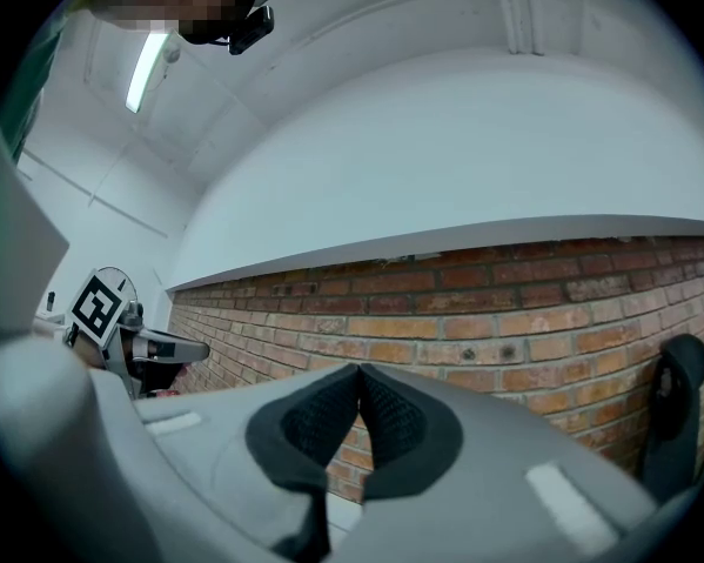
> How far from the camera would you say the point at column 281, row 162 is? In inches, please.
31.2 in
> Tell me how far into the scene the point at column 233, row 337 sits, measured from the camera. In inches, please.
29.4 in
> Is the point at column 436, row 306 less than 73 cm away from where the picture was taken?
Yes
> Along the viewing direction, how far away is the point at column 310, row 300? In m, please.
0.579 m
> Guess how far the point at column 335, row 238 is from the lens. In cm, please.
41.2 cm
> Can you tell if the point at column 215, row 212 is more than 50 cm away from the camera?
Yes
